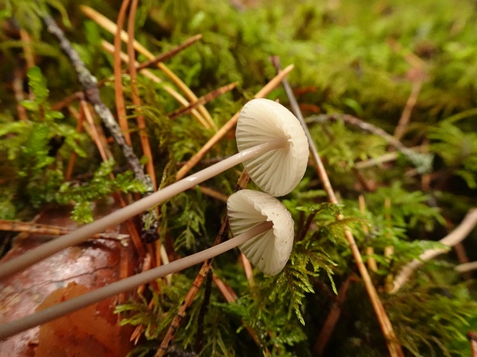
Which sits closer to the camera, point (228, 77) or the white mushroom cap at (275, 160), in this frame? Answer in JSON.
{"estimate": "white mushroom cap at (275, 160)"}
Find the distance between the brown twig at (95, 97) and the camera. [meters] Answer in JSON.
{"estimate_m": 0.072}
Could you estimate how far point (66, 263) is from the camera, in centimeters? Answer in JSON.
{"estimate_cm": 6.0}
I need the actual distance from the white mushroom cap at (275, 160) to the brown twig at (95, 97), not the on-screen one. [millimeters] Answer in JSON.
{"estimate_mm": 31}
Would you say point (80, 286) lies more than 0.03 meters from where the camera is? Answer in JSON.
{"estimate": true}
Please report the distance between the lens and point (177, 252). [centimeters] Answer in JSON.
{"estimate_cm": 6.9}
